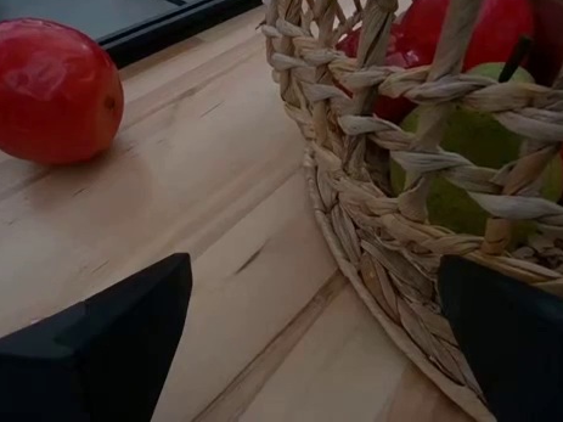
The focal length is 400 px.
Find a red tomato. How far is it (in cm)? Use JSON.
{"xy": [39, 77], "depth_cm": 20.9}
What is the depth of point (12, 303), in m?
0.197
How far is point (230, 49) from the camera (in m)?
0.370
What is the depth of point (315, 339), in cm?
18.8
